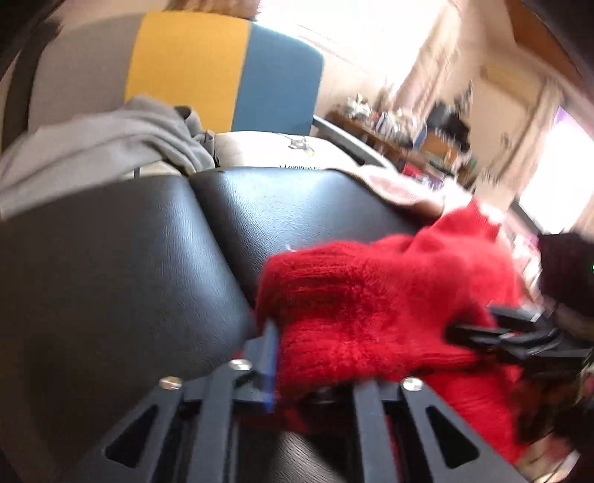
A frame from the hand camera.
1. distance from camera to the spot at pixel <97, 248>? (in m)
0.150
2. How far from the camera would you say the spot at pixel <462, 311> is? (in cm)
12.6
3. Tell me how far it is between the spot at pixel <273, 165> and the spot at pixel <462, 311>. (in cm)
56.3
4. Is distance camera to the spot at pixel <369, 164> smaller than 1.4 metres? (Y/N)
Y.
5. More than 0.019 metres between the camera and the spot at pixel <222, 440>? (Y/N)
Y.
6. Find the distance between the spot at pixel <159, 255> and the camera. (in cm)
17.3
